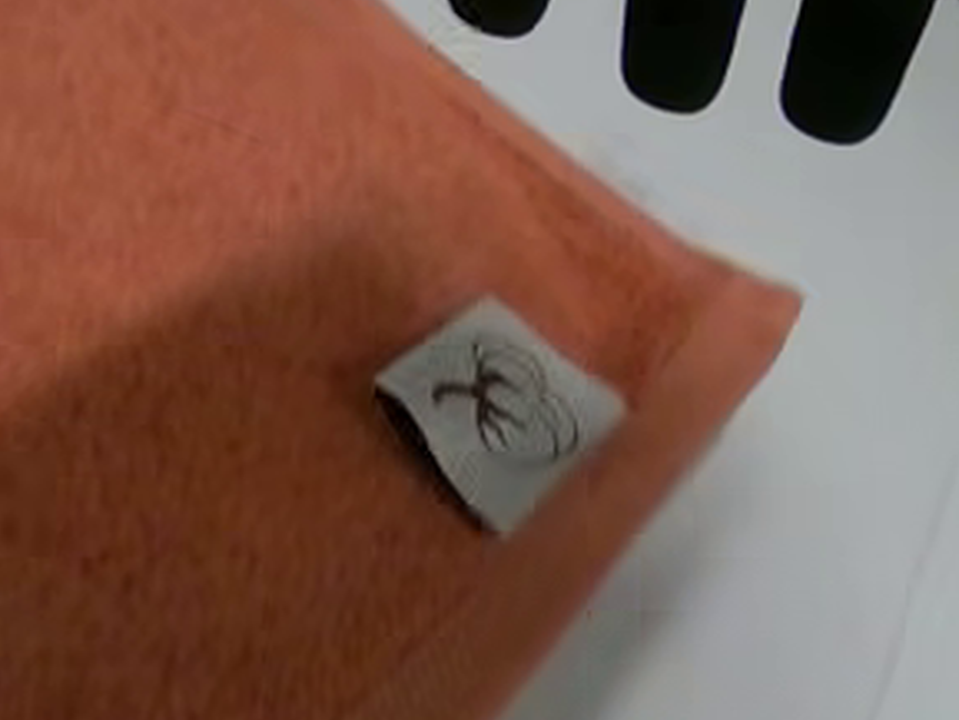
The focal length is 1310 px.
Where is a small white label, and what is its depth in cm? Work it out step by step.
Location: (502, 409)
Edge pixels: (428, 338), (562, 472)
Size in pixels = √((562 − 428)² + (472 − 338)²) = 190 px
Actual size ≈ 3.5 cm
Depth = focal length × actual size ÷ size in pixels = 1310 × 3.5 ÷ 190 = 24.1 cm
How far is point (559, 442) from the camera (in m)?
0.251
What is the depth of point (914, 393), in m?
0.344
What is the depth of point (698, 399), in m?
0.281
